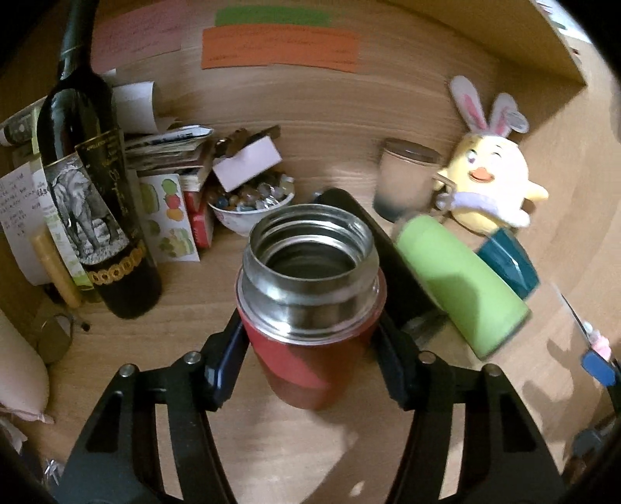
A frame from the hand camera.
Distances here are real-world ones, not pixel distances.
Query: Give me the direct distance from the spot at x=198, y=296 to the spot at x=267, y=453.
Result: 0.157 meters
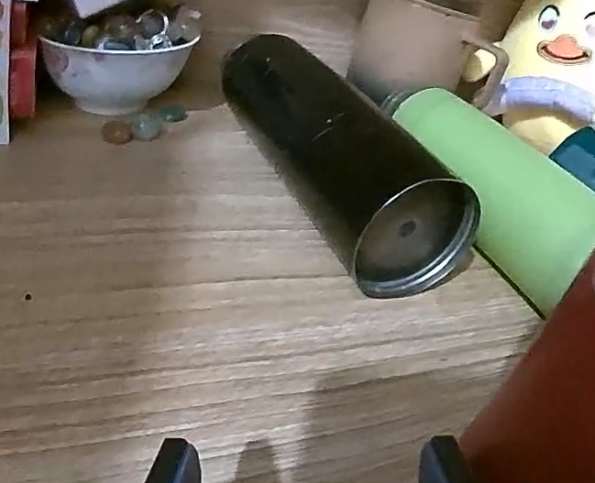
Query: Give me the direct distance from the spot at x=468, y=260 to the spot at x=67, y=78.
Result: 0.255 meters
